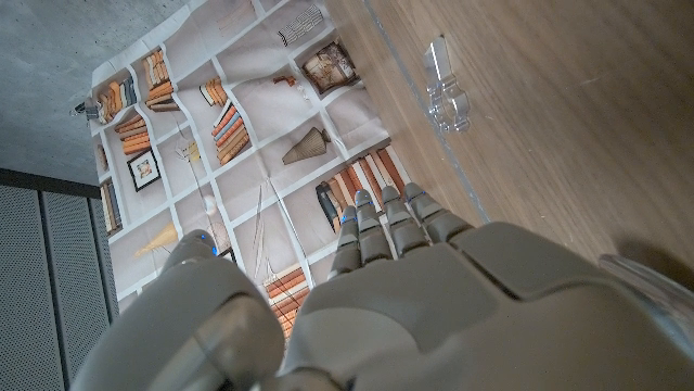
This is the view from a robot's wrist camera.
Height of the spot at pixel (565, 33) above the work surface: 0.0 cm
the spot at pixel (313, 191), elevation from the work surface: 22.3 cm
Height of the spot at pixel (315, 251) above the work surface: 26.8 cm
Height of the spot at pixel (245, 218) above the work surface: 41.4 cm
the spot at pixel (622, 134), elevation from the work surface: 0.0 cm
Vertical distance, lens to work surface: 11.9 cm
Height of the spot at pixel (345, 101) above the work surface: 6.0 cm
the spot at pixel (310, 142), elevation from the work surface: 18.4 cm
